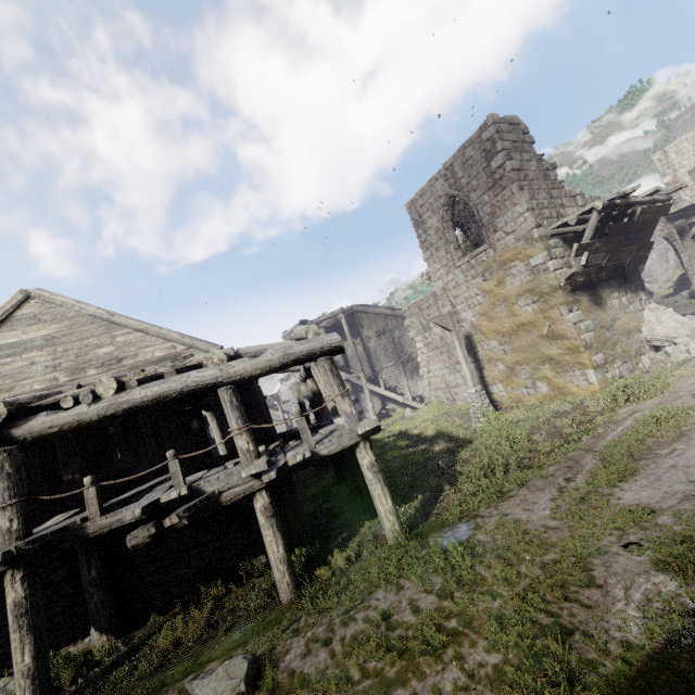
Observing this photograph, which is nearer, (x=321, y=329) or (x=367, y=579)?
(x=367, y=579)

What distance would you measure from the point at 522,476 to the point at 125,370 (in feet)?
34.9

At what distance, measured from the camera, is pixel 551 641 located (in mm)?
3928

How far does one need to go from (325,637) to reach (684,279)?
3904 cm

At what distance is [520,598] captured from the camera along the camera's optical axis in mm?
4684

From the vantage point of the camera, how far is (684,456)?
21.7 feet

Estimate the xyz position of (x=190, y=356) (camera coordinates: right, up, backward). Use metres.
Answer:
(-4.30, -0.25, -9.53)

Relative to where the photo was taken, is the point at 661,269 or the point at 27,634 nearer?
the point at 27,634

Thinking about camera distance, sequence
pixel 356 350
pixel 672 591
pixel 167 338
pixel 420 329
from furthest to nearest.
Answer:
pixel 356 350, pixel 420 329, pixel 167 338, pixel 672 591

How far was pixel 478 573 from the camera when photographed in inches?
217

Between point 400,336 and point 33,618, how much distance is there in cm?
2574

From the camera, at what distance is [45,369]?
364 inches

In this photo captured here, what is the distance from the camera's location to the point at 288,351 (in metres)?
8.24

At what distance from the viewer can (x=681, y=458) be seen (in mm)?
6574

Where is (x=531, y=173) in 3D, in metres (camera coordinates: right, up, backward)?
(7.28, 6.90, -13.75)

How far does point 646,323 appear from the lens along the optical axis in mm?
14492

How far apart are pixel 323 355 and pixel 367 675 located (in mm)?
5755

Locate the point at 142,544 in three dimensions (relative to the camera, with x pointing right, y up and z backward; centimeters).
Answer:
(-391, -377, -664)

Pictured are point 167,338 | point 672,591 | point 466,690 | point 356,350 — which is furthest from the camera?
point 356,350

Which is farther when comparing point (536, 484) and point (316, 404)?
point (316, 404)

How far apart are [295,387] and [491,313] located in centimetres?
1044

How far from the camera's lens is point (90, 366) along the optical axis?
9484mm

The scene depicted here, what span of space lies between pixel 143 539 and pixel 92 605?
2.83 meters
